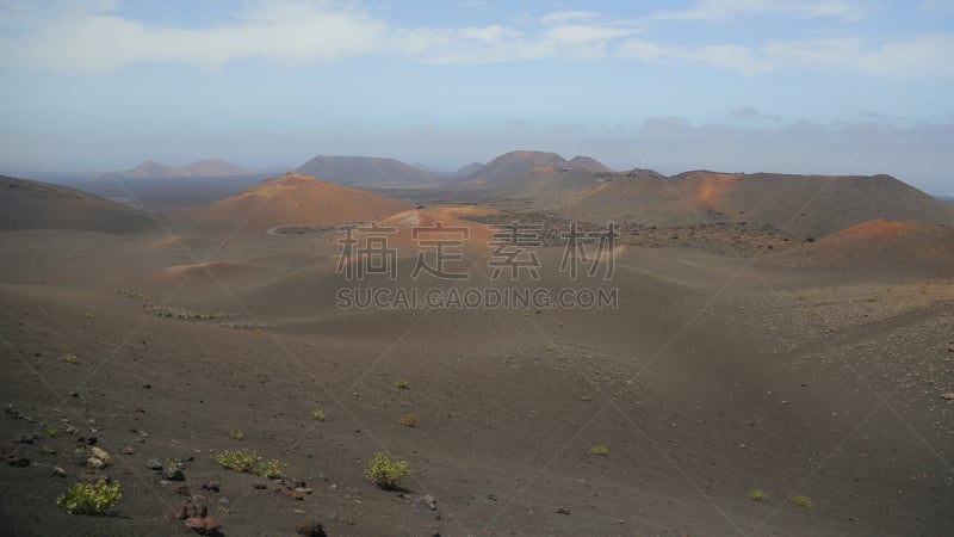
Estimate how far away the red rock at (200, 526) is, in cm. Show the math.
Edges: (184, 525), (221, 526)
Real size ≈ 30.1 cm
Size in pixels = √((221 - 184)² + (526 - 525)²) = 37 px
Focal length ≈ 550 px
Depth = focal length · real size / size in pixels = 550 · 30.1 / 37 = 447.4 cm
